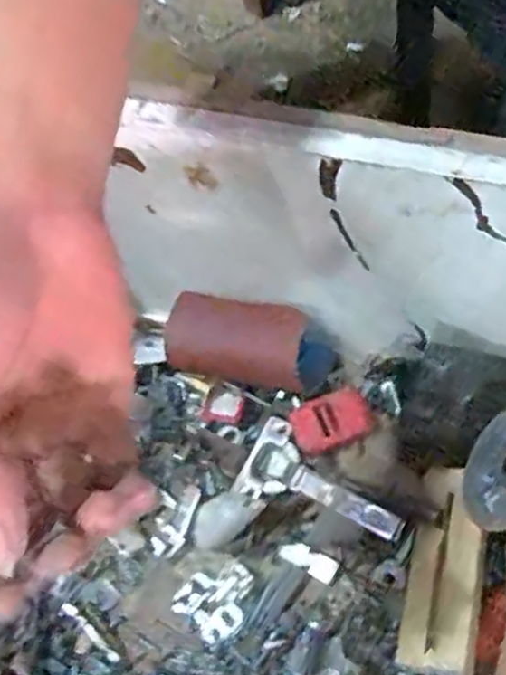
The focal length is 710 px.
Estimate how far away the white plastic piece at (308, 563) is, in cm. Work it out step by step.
Edges: (281, 546), (334, 578)
Physical size ≈ 4.3 cm
Apparent size = √((334 − 281)² + (578 − 546)²) = 62 px
Depth = focal length × physical size / apparent size = 710 × 4.3 / 62 = 49.2 cm
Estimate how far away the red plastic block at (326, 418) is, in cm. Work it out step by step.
Edges: (292, 437), (368, 406)
Physical size ≈ 5.6 cm
Apparent size = √((368 − 292)² + (437 − 406)²) = 82 px
Depth = focal length × physical size / apparent size = 710 × 5.6 / 82 = 48.5 cm
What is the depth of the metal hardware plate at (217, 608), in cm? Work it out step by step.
Edges: (247, 569), (190, 627)
Physical size ≈ 5.5 cm
Apparent size = √((247 − 190)² + (627 − 569)²) = 81 px
Depth = focal length × physical size / apparent size = 710 × 5.5 / 81 = 48.2 cm
